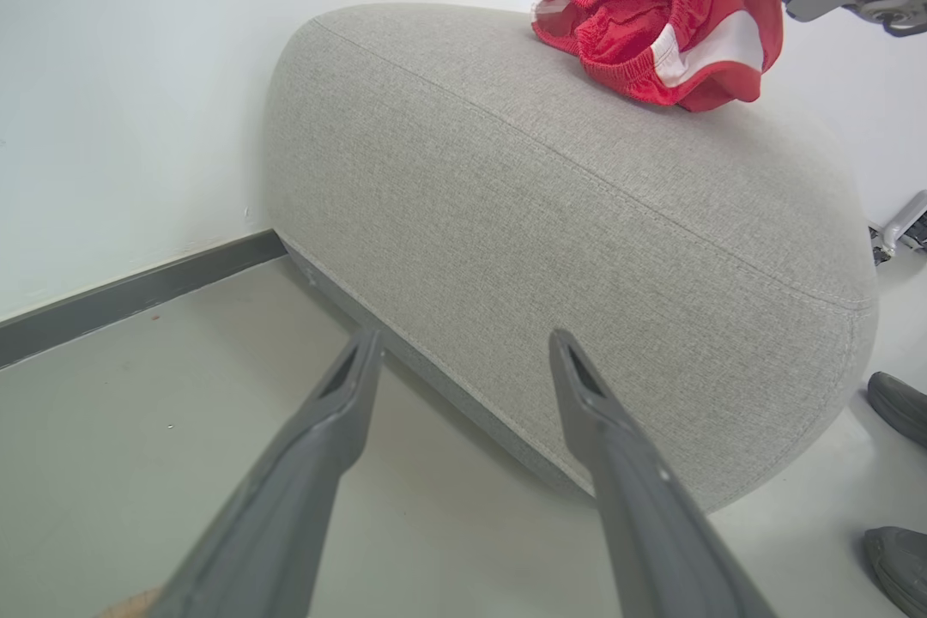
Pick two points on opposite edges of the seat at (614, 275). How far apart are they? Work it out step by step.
Physical span ≈ 51.4 cm
Edge pixels: (265, 156), (867, 361)
Span in the image = √((867 − 265)² + (361 − 156)²) = 636 px
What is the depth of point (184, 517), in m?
0.34
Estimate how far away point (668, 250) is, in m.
0.25
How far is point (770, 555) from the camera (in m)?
0.47
